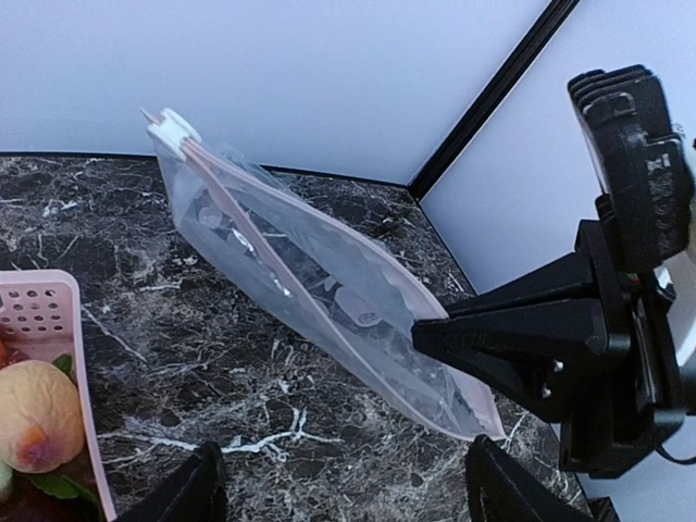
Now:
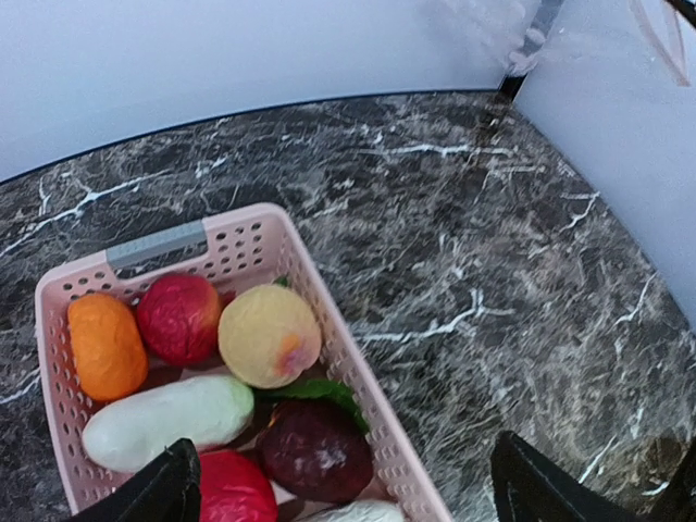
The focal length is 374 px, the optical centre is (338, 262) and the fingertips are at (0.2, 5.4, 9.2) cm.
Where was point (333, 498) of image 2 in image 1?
out of view
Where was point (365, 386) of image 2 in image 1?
[104, 506]
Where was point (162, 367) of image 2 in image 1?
out of view
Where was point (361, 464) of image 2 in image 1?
out of view
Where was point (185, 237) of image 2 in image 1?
out of view
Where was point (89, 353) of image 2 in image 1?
out of view
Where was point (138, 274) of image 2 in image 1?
out of view
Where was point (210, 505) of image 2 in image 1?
out of view
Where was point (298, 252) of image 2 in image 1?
[75, 336]
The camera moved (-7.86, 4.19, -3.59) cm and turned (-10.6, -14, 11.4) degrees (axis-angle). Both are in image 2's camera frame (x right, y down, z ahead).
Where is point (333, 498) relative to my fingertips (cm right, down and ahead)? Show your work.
Match in image 1: out of view, so can't triangulate
Depth ~ 21.4 cm
Right of the camera ~ -0.4 cm
Down from the camera ~ 15.7 cm
From the fingertips = (right, down, depth) - fingertips = (-0.4, 15.7, 21.4) - (0.2, 5.4, 9.2) = (-0.6, 10.3, 12.2) cm
Between the fingers? no
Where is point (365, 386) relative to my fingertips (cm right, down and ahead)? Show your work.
Match in image 1: (104, 506)
Lens distortion: too large to triangulate
Depth ~ 22.8 cm
Right of the camera ~ 1.7 cm
Down from the camera ~ 7.9 cm
From the fingertips = (right, down, depth) - fingertips = (1.7, 7.9, 22.8) - (0.2, 5.4, 9.2) = (1.5, 2.5, 13.6) cm
Between the fingers? no
